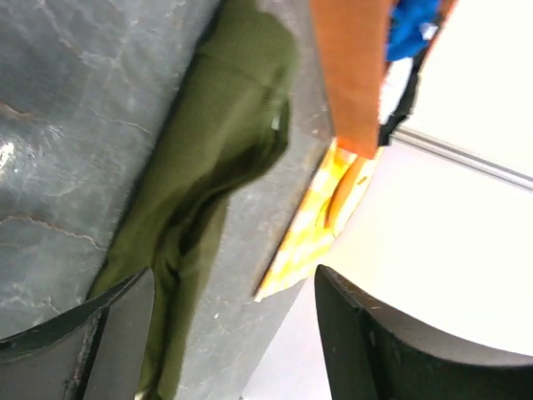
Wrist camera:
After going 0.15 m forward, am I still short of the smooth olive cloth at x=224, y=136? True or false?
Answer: false
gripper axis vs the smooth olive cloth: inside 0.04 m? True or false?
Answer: true
